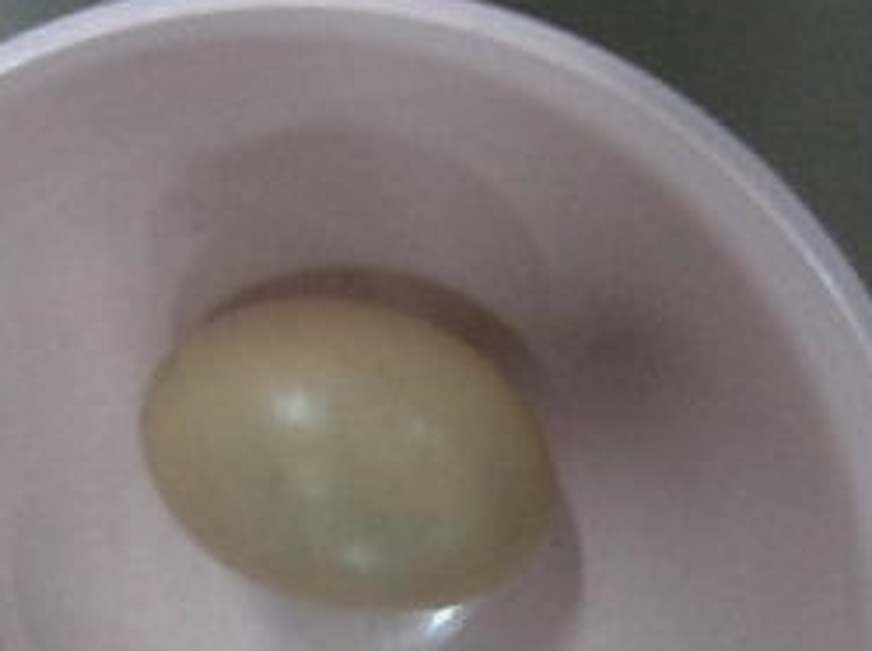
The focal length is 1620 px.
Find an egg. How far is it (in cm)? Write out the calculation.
Position in the image: (341, 446)
Opposite edges: (145, 451), (544, 451)
Size in pixels = 544 − 145 = 399 px
Actual size ≈ 5.3 cm
Distance = focal length × actual size ÷ size in pixels = 1620 × 5.3 ÷ 399 = 21.5 cm
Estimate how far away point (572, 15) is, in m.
0.22
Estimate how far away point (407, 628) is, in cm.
23.7
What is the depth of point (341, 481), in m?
0.21
